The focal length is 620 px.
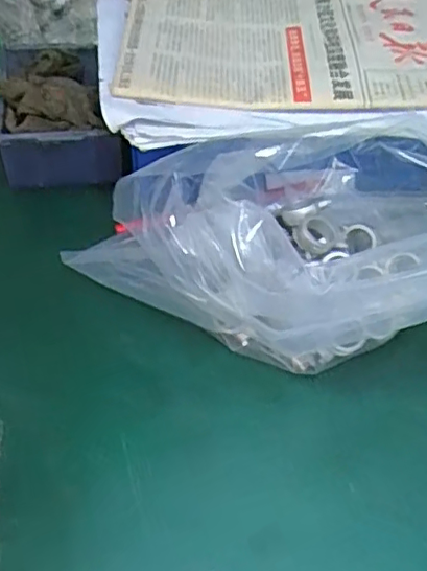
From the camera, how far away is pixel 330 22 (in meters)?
0.484

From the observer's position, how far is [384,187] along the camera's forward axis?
0.404 meters

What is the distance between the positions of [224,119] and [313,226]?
0.319 ft

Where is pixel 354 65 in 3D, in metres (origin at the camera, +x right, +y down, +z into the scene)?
(0.103, -0.161, 0.440)

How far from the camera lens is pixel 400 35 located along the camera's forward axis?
18.22 inches

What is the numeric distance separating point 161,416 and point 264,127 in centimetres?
19.8

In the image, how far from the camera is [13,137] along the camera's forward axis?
468mm

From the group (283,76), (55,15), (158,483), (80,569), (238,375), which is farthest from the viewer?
(55,15)

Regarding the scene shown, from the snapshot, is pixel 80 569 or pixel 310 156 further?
pixel 310 156

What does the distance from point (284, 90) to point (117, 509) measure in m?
0.291

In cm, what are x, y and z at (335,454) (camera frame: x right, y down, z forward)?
(7.1, 9.7, 35.7)

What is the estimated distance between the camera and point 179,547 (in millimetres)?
320

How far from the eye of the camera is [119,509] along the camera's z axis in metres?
0.330

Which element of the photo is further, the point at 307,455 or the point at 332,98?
the point at 332,98

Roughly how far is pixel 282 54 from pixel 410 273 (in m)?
0.205

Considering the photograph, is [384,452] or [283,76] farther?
[283,76]

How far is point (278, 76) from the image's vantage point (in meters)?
0.444

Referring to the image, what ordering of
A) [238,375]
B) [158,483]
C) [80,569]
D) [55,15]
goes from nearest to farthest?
[80,569], [158,483], [238,375], [55,15]

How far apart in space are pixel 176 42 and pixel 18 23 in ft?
5.959

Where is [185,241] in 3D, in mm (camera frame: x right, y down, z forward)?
(-16, -26, 359)

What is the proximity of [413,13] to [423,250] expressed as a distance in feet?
0.779

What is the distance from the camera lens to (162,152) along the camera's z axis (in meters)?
0.401

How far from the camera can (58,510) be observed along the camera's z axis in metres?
0.329
